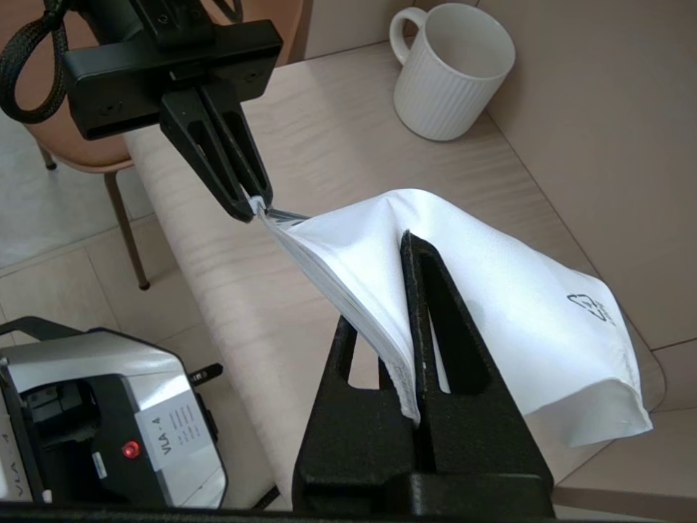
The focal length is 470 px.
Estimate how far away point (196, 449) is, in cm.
81.8
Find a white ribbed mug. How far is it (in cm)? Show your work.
Position in the image: (443, 107)
Opposite edges: (400, 75), (510, 67)
Apparent size = √((510 - 400)² + (75 - 67)²) = 110 px
Actual size ≈ 10.4 cm
Depth = focal length × actual size / apparent size = 470 × 10.4 / 110 = 44.4 cm
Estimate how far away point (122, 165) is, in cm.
77.3
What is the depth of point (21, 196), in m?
1.280
